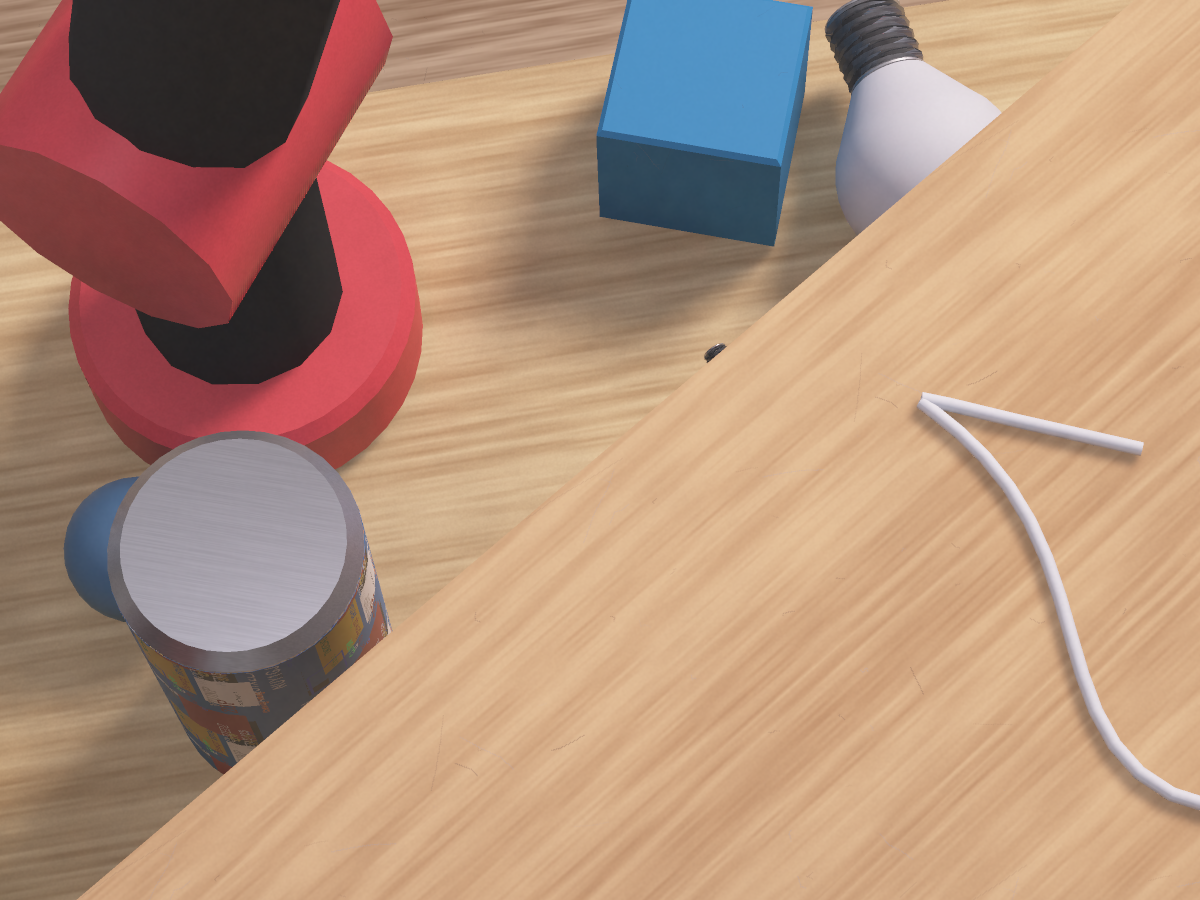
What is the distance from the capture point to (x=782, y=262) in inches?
34.58

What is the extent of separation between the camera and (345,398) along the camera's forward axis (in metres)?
0.825

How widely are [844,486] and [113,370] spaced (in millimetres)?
279

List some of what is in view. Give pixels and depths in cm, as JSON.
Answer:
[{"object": "can", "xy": [244, 584], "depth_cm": 71.1}]

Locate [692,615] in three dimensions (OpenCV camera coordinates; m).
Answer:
(0.021, 0.037, 0.627)

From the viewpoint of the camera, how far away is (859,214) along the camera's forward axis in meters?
0.845

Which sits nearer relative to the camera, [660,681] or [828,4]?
[660,681]

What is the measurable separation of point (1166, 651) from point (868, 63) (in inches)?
11.54

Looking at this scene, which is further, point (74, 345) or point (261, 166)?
point (74, 345)

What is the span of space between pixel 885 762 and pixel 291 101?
215 mm

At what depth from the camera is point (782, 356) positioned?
25.61 inches

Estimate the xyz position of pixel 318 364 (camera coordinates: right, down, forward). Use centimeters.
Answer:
(-8.3, -2.5, 83.0)

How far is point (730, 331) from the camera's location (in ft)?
2.853

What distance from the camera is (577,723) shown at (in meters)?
0.618

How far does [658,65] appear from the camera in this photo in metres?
0.842

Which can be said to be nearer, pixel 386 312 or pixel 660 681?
pixel 660 681

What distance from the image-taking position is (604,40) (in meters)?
1.857

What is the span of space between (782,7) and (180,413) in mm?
218
